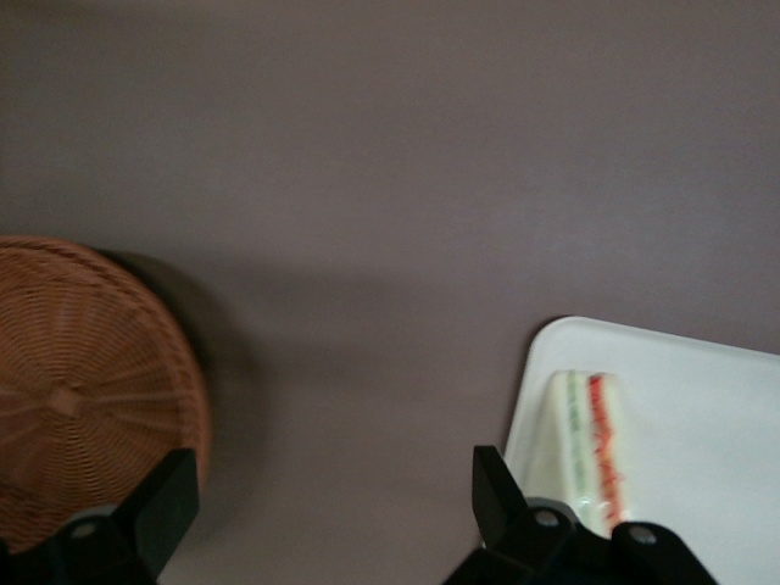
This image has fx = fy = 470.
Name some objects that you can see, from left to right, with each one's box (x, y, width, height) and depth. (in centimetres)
1. brown wicker basket: [0, 236, 211, 316]; 41.5 cm
2. white tray: [506, 317, 274, 268]; 38.9 cm

